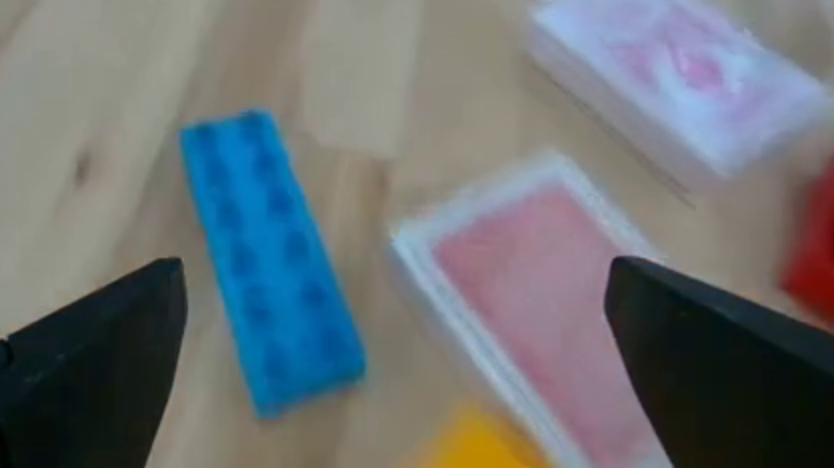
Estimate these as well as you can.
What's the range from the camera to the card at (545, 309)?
About 184 mm

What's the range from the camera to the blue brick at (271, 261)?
About 189 mm

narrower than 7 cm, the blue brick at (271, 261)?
Yes

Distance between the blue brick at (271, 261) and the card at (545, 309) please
About 80 mm

